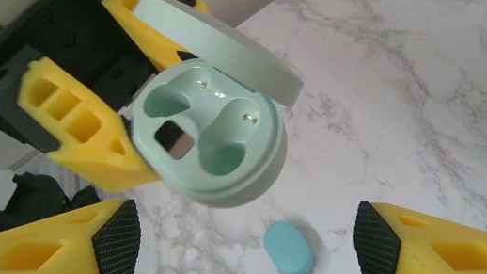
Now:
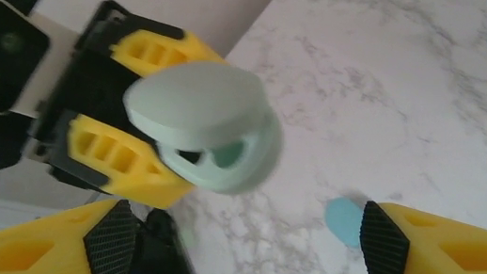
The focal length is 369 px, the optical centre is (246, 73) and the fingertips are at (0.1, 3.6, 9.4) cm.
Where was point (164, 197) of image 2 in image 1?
[120, 182]
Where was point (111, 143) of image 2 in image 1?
[73, 102]
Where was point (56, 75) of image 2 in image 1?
[27, 2]
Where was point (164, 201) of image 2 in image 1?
[116, 186]
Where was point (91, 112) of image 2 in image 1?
[58, 58]
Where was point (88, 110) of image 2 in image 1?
[54, 55]
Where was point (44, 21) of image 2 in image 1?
out of view
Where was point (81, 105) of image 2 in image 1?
[46, 47]
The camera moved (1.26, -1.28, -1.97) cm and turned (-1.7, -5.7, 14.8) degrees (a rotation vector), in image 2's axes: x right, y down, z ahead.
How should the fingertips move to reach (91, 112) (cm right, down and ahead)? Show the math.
Same point in image 1: (58, 58)
Lens distortion: small
Corrected for the turn = (58, 58) rotated by (1.7, 5.7, -14.8) degrees = (103, 90)
Shift in y = 90 - 112 = -22 px
Pixels from centre = 90 - 73 = 17 px
Depth = (focal length · move down - pixels from centre · move ahead) / shift = (369 · (-1.28) - 17 · (-1.97)) / (-22) = (-472.32 - (-33.49)) / (-22) = -438.83 / (-22) = 19.9 cm
Right of the camera = (x - centre x) · depth / focal length = (91 - 246) · 19.9 / 369 = -8.4 cm
Down from the camera = (y - centre y) · depth / focal length = (112 - 73) · 19.9 / 369 = 2.1 cm
From the fingertips = (right, down, depth) - fingertips = (-8.4, 2.1, 19.9) - (0.1, 3.6, 9.4) = (-8.5, -1.5, 10.5) cm
Between the fingers? no
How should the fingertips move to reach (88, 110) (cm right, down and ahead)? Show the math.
Same point in image 1: (54, 55)
Lens distortion: small
Corrected for the turn = (54, 55) rotated by (1.7, 5.7, -14.8) degrees = (98, 88)
Shift in y = 88 - 110 = -22 px
Pixels from centre = 88 - 73 = 15 px
Depth = (focal length · move down - pixels from centre · move ahead) / shift = (369 · (-1.28) - 15 · (-1.97)) / (-22) = (-472.32 - (-29.55)) / (-22) = -442.77 / (-22) = 20.1 cm
Right of the camera = (x - centre x) · depth / focal length = (88 - 246) · 20.1 / 369 = -8.6 cm
Down from the camera = (y - centre y) · depth / focal length = (110 - 73) · 20.1 / 369 = 2.0 cm
From the fingertips = (right, down, depth) - fingertips = (-8.6, 2.0, 20.1) - (0.1, 3.6, 9.4) = (-8.7, -1.6, 10.7) cm
Between the fingers? no
